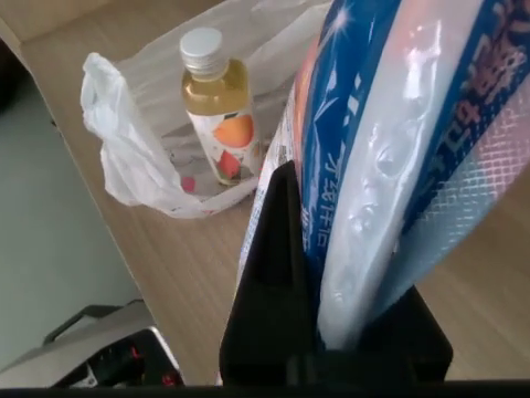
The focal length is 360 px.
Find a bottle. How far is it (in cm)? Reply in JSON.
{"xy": [215, 77], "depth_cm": 33.0}
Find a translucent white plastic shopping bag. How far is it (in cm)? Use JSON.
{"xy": [159, 177], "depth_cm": 34.8}
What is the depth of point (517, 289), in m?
0.39
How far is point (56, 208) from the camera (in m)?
1.37
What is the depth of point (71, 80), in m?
0.59
